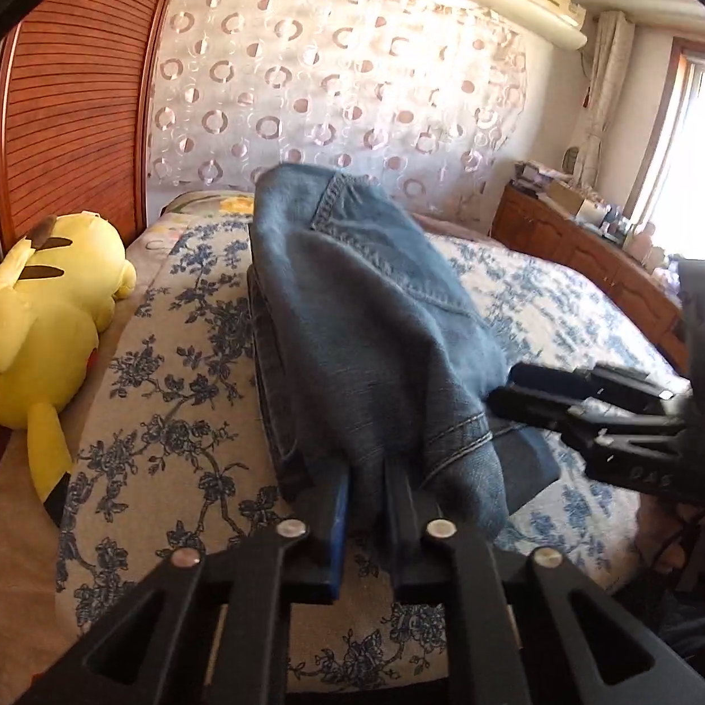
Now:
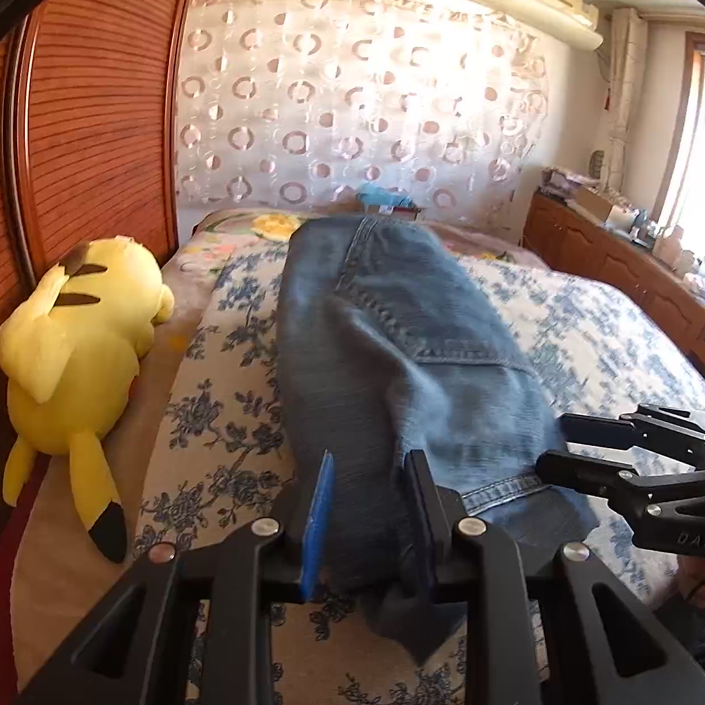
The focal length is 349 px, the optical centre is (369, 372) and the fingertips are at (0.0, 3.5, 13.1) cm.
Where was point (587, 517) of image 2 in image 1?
[547, 464]
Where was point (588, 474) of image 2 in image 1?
[540, 410]
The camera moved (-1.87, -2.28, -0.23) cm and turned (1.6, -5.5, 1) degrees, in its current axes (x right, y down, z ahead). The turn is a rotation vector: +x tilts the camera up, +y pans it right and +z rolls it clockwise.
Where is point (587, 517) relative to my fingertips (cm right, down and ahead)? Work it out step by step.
Same point in image 1: (547, 464)
Lens distortion: too large to triangulate
Estimated depth ~ 15.0 cm
Right of the camera ~ 11.9 cm
Down from the camera ~ 7.9 cm
Offset = (right, down, depth) - fingertips = (11.9, 7.9, 15.0) - (0.0, 3.5, 13.1) = (11.9, 4.4, 1.9) cm
Between the fingers? no
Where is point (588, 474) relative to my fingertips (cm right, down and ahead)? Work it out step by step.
Same point in image 1: (540, 410)
Lens distortion: too large to triangulate
Estimated depth ~ 13.7 cm
Right of the camera ~ 10.5 cm
Down from the camera ~ 4.9 cm
Offset = (right, down, depth) - fingertips = (10.5, 4.9, 13.7) - (0.0, 3.5, 13.1) = (10.5, 1.4, 0.6) cm
Between the fingers? no
